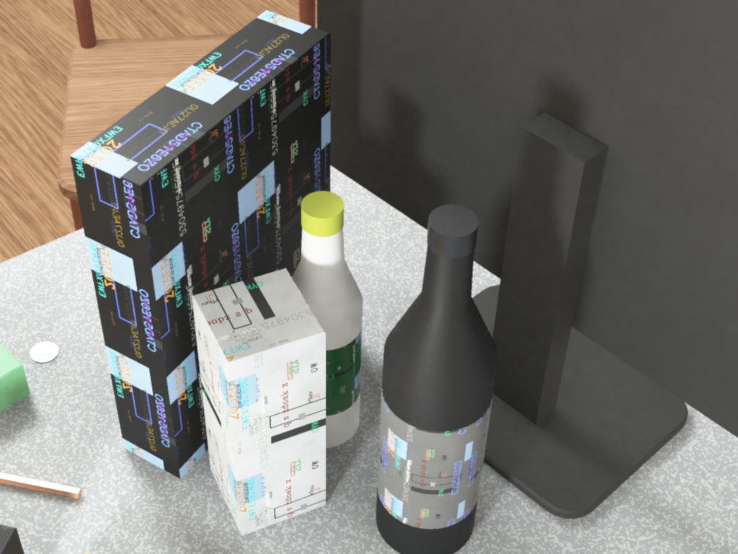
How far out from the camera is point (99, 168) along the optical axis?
74.8 cm

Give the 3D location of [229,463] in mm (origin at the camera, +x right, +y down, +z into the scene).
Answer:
(-101, 135, 862)

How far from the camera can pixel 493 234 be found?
0.940 m

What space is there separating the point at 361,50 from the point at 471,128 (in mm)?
121

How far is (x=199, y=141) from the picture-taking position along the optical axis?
774 millimetres

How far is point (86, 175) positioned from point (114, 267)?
0.075 meters

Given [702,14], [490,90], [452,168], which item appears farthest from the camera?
[452,168]

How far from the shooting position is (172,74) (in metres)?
1.998

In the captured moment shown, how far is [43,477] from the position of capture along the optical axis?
0.936 m

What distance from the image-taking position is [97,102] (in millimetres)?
1935

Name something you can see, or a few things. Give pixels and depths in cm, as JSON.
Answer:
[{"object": "monitor", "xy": [579, 210], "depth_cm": 82.3}, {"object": "coin", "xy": [44, 352], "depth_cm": 103.1}]

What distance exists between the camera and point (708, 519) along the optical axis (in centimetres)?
92.2

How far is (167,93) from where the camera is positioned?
2.654 feet

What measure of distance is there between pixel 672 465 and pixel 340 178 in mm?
455

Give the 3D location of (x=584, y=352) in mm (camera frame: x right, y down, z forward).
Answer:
(188, 66, 1036)

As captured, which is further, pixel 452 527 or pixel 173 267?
pixel 452 527

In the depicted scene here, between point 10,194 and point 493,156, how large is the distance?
5.881ft

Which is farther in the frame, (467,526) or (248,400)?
(467,526)
